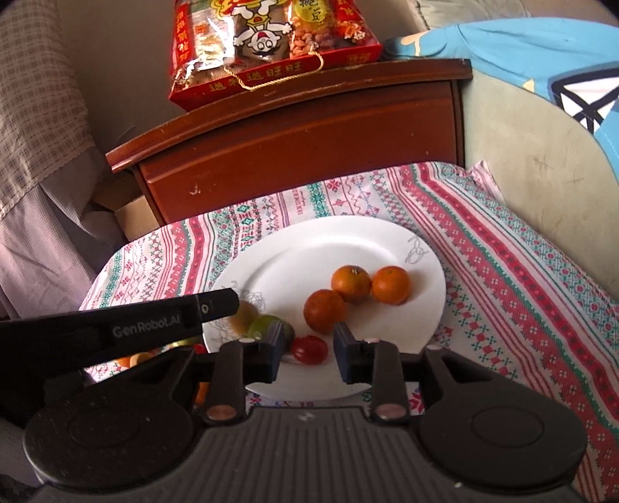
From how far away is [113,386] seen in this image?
57 millimetres

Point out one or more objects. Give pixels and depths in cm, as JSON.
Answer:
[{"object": "small red tomato", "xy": [308, 350], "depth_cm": 18.5}]

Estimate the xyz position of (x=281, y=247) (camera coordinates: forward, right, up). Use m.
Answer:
(0.302, -0.026, 0.014)

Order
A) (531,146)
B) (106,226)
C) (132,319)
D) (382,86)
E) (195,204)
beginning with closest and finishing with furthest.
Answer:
1. (132,319)
2. (531,146)
3. (382,86)
4. (195,204)
5. (106,226)

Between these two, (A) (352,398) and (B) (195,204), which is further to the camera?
(B) (195,204)

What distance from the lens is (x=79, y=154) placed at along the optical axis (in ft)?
1.389

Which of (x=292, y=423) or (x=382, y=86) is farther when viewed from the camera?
(x=382, y=86)

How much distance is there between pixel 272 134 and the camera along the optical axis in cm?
32.0

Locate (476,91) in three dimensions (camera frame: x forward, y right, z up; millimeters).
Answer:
(289, 232, 230)

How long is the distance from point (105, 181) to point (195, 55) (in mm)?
337

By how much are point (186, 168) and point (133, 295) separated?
0.177 m

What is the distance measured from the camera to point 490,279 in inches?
8.29

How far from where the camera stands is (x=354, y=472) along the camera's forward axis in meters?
0.040

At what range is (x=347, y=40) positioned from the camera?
15.80 inches

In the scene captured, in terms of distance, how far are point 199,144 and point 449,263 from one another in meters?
0.305

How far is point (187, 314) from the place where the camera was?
118 millimetres

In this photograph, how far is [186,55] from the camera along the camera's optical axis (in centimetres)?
40.6

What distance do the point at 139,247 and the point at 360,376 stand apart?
1.268 ft
